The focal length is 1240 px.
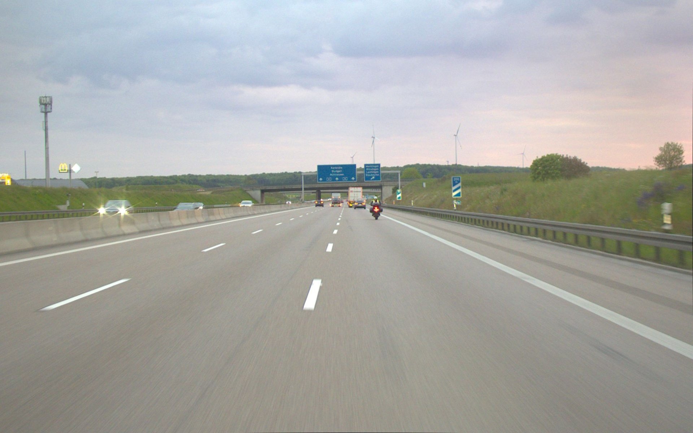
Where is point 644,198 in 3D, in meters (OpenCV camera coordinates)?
(10.80, -0.48, 44.43)

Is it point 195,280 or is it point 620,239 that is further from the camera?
point 620,239

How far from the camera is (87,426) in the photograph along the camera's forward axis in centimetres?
814

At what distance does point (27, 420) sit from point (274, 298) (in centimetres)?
950

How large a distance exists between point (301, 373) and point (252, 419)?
2235mm

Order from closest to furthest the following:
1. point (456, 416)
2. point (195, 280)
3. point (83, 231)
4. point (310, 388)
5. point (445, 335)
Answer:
1. point (456, 416)
2. point (310, 388)
3. point (445, 335)
4. point (195, 280)
5. point (83, 231)

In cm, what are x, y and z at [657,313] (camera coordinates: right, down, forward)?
(399, 128, 1578)

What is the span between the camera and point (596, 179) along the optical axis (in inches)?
2257

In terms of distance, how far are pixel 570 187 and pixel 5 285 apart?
47113 millimetres

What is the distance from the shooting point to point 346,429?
26.0ft

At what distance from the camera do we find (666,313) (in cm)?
1577

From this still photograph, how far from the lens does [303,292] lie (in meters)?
18.8

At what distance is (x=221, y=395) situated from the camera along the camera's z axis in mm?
9249

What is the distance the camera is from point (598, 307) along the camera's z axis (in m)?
16.6

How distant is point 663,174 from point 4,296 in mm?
32913

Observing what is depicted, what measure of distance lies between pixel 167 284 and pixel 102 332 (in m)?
6.82

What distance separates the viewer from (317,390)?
9503 mm

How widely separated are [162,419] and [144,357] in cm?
307

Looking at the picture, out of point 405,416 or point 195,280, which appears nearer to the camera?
point 405,416

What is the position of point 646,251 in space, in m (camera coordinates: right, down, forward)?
(7.44, 0.96, 30.42)

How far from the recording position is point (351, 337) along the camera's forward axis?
13.0 metres

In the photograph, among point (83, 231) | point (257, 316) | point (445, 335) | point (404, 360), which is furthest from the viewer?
point (83, 231)

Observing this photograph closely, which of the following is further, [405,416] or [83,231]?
[83,231]
